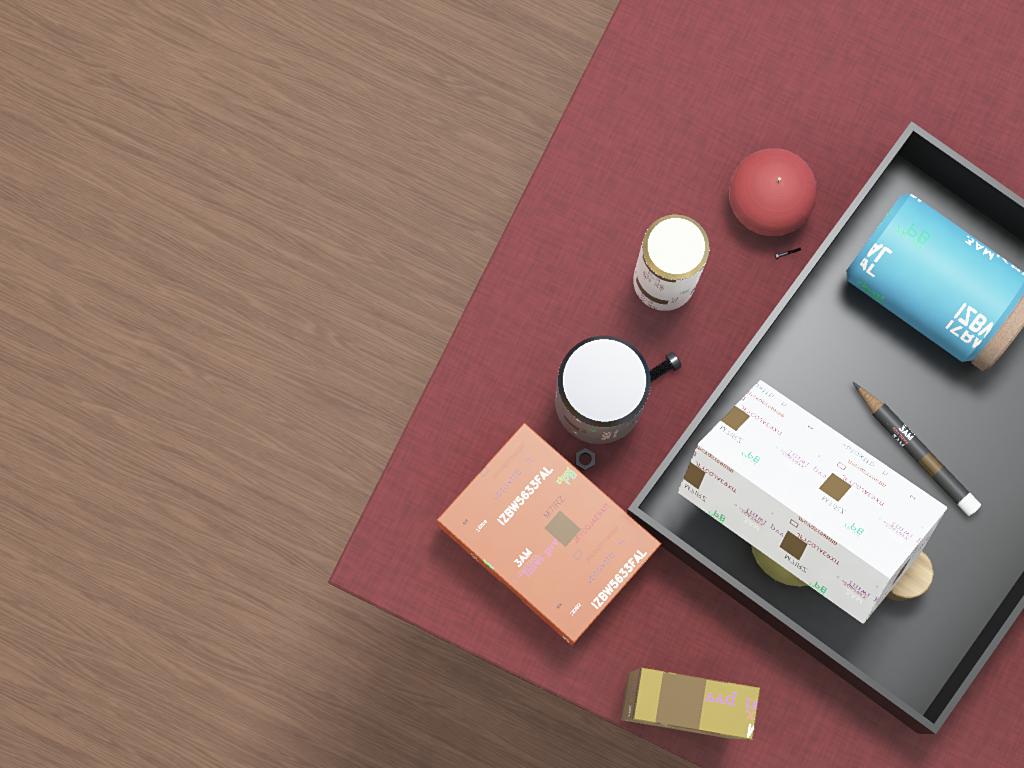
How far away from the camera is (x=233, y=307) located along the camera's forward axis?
8.277 feet

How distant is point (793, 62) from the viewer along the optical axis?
182.2 cm

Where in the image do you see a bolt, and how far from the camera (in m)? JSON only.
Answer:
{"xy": [665, 366], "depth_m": 1.766}

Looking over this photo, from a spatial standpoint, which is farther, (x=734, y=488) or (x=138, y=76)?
(x=138, y=76)

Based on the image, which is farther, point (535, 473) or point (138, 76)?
point (138, 76)

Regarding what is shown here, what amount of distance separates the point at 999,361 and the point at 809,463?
0.249 meters

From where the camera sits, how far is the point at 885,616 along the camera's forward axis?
1742mm

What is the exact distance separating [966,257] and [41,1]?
1.346 metres

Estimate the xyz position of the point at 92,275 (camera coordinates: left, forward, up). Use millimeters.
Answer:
(506, 2529, 131)

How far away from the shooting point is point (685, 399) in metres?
1.774

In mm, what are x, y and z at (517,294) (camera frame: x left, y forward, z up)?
(-5, 1789, 76)

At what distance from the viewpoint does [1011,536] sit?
1.753m

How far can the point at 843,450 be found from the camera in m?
1.642

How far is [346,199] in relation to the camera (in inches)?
100.17

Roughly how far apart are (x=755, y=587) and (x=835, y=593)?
139 mm

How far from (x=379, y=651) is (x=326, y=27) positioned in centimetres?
76.5

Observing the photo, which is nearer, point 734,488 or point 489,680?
point 734,488

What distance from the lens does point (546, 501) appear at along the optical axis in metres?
1.697
